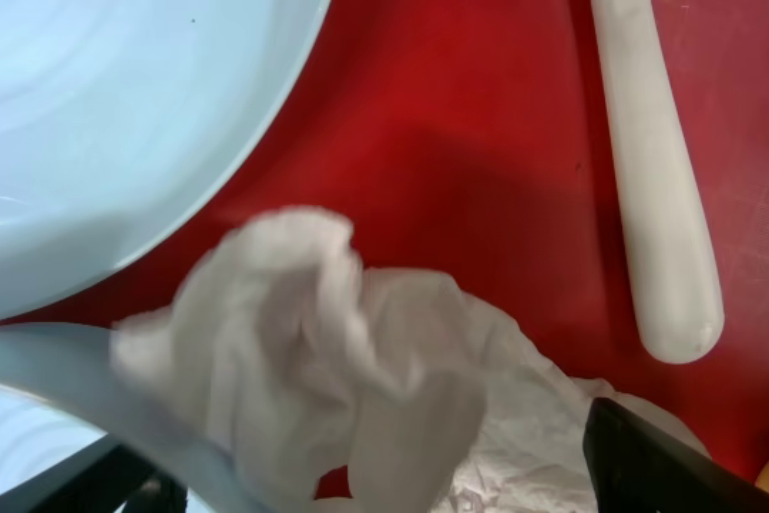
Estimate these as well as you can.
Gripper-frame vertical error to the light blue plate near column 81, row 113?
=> 5.7 cm up.
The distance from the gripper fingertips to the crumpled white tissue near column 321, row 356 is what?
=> 2.5 cm.
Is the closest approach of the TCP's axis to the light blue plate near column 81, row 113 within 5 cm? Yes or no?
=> No.
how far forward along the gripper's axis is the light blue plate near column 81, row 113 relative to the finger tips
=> 3.0 cm.
